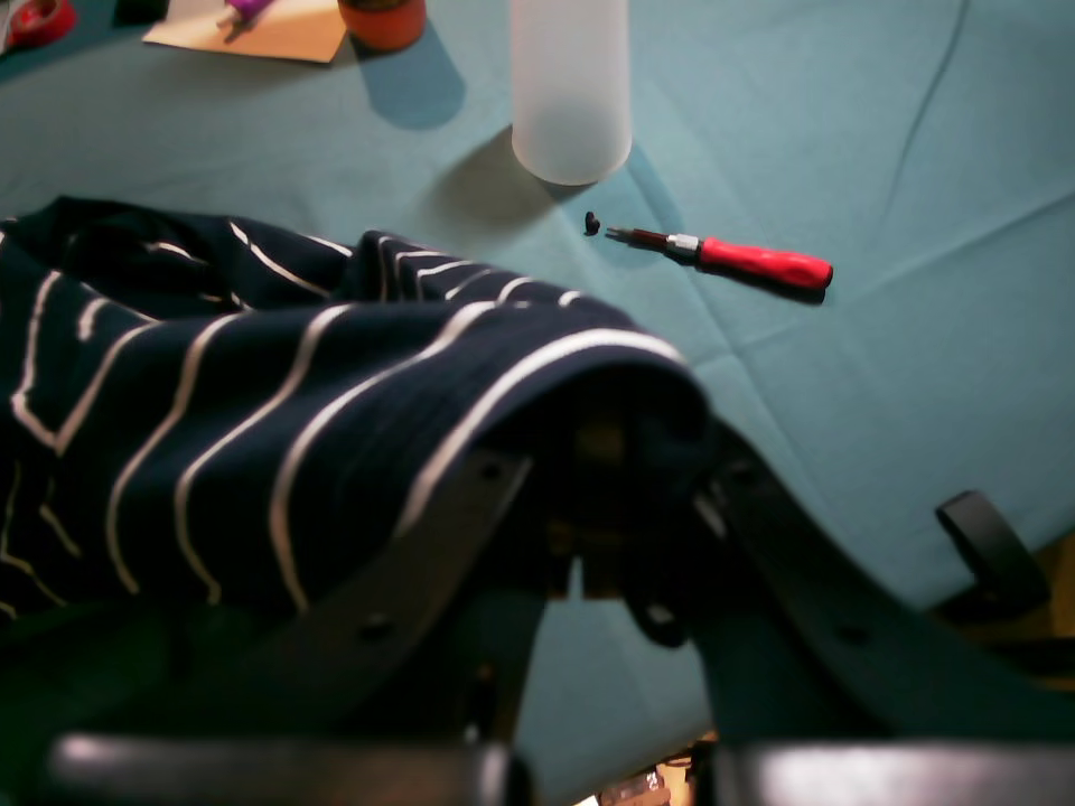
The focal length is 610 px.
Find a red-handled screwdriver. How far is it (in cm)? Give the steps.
Location: (797, 270)
Edge pixels: (615, 227), (831, 278)
Apparent size = √((831 − 615)² + (278 − 227)²) = 222 px
Actual size ≈ 14.0 cm
Distance from the camera = focal length × actual size ÷ apparent size = 610 × 14.0 ÷ 222 = 38.5 cm
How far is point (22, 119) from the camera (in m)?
0.41
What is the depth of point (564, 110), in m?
0.38
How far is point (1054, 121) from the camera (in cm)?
45.0
